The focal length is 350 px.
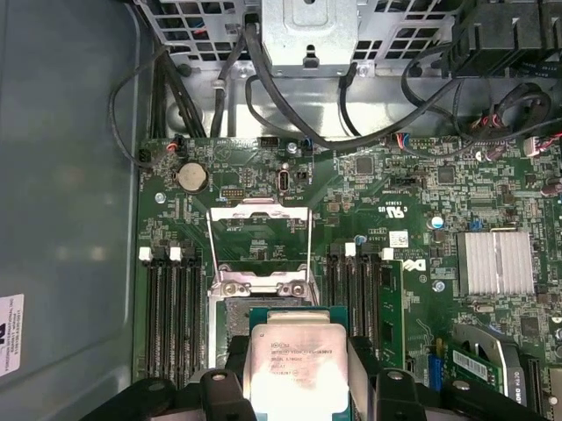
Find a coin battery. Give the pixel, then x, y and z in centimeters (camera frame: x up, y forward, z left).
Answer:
[190, 175], at (2.7, 24.5, 6.2)

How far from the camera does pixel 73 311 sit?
176 mm

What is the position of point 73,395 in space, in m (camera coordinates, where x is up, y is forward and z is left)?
(-0.093, 0.176, 0.105)

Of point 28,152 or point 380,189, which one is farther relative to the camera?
point 380,189

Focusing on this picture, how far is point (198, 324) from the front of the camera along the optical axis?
0.236 metres

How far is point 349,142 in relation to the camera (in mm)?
242

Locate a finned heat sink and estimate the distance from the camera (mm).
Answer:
[496,261], 230 mm

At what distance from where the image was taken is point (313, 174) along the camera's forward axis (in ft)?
0.818

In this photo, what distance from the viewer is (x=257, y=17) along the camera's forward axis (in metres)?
0.198

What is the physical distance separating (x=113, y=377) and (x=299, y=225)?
154mm

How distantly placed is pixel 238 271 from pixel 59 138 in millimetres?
133

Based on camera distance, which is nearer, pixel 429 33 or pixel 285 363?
pixel 285 363

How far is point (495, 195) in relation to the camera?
24.6 centimetres

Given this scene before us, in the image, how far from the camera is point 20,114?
5.44 inches

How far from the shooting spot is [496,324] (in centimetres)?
23.5

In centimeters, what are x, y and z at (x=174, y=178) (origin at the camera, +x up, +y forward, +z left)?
(2.5, 24.5, 7.3)

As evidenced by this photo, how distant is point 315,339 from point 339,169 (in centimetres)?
13.3

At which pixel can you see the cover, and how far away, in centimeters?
[260, 211], 24.6 centimeters

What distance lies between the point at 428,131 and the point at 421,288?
117 millimetres

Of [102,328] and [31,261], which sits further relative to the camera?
[102,328]
